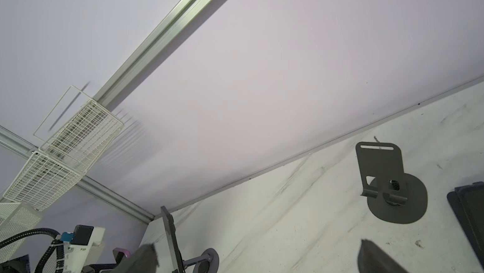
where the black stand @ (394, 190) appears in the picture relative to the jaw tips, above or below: above
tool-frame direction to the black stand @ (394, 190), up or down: down
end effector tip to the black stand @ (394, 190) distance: 286 millimetres
